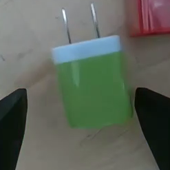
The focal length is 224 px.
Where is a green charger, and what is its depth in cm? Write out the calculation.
Pixel: (92, 89)
Opposite edges: (57, 72), (123, 60)
Size in pixels = sqrt((123 - 57)^2 + (72 - 60)^2) = 67 px
True size ≈ 2.9 cm
Distance = focal length * true size / size in pixels = 224 * 2.9 / 67 = 9.7 cm
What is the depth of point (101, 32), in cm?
12.0
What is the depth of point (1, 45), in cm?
12.3
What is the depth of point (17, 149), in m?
0.091
